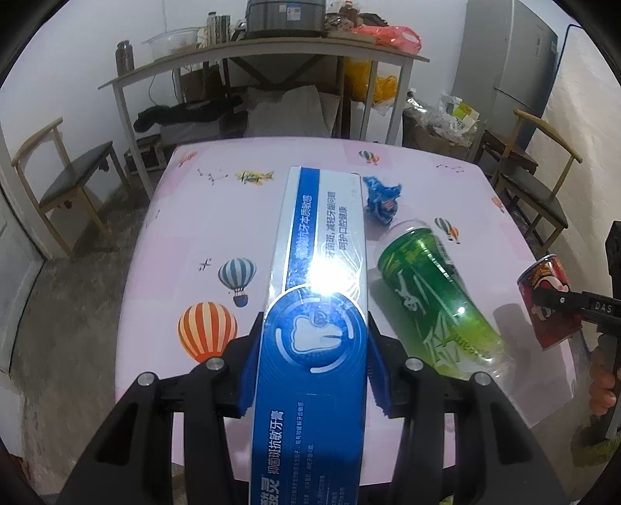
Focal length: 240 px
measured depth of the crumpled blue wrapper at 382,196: 10.2 inches
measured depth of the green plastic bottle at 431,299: 7.0 inches
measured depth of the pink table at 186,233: 10.8 inches
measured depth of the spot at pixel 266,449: 2.7 inches
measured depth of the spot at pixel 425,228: 8.3 inches
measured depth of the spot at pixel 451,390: 2.5 inches
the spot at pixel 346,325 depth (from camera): 3.9 inches
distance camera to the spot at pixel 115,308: 25.9 inches
